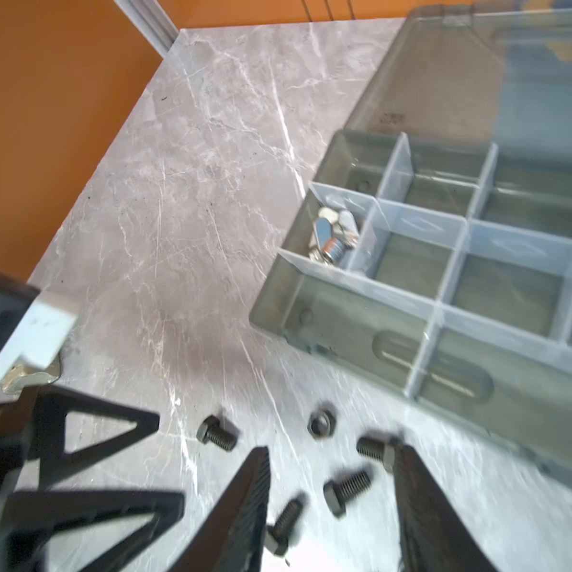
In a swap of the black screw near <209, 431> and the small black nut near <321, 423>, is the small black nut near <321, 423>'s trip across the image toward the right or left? left
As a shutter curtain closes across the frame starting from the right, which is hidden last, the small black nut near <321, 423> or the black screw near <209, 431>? the black screw
